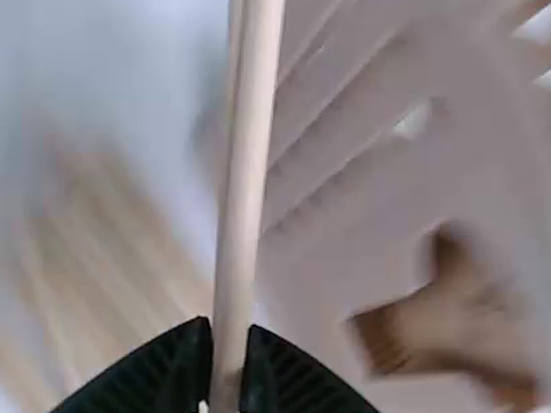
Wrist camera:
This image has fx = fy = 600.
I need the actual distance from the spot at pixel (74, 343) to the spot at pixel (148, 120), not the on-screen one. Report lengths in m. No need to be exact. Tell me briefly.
Roughly 0.09 m in a straight line.
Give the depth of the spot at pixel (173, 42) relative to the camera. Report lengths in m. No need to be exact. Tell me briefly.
Roughly 0.26 m from the viewpoint.
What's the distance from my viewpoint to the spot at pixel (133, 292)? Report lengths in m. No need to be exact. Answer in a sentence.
The depth is 0.22 m.
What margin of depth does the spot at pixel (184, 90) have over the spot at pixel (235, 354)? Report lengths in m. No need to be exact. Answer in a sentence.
It's 0.13 m farther away.
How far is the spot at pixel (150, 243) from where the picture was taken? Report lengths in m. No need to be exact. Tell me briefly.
0.23 m.
